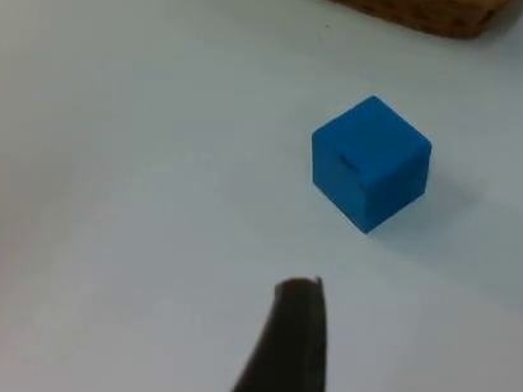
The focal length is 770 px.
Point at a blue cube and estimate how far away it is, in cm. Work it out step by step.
Position in the image: (369, 154)
Endpoints: (331, 122), (410, 201)
Size in pixels = sqrt((410 - 331)^2 + (201 - 122)^2) = 112 px
Real size: about 6.8 cm
Depth = focal length * real size / size in pixels = 770 * 6.8 / 112 = 46.8 cm
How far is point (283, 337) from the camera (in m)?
0.095
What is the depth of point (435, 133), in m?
0.506
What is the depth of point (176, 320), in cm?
42.6
